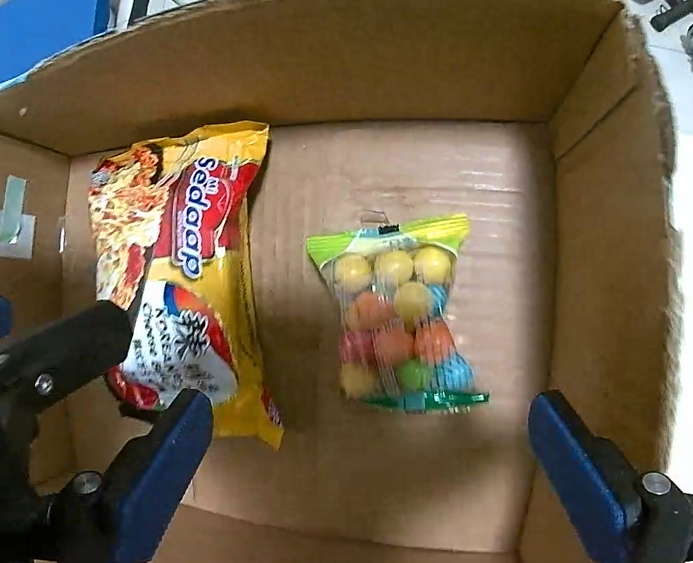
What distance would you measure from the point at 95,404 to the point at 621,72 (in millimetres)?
351

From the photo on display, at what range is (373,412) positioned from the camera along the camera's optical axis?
0.712 feet

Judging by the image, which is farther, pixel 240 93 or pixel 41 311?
pixel 41 311

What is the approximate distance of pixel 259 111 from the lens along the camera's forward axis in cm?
20.2

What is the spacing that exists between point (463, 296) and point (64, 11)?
33.13 inches

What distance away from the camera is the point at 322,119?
0.212 m

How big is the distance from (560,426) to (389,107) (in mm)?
164

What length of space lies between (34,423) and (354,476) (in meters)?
0.177

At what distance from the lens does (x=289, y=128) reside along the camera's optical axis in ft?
0.734

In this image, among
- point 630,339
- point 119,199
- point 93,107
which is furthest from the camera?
point 119,199

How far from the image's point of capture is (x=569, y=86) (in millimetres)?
150

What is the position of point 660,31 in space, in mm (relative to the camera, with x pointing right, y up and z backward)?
(878, 709, -791)

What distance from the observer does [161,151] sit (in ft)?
0.704

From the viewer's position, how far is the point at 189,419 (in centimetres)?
9.7

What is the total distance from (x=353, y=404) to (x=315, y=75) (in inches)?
6.45

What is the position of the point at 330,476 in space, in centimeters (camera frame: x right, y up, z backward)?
(-1.0, -11.0, -22.3)

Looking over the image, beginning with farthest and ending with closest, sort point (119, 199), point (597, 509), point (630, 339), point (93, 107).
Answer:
point (119, 199) → point (93, 107) → point (630, 339) → point (597, 509)

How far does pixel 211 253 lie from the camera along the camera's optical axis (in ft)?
0.637

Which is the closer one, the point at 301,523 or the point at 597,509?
the point at 597,509

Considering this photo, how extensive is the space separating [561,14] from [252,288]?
195 millimetres

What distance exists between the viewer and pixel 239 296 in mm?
206

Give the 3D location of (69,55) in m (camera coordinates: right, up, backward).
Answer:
(-0.119, 0.095, -0.132)

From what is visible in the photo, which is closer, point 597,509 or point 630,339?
point 597,509
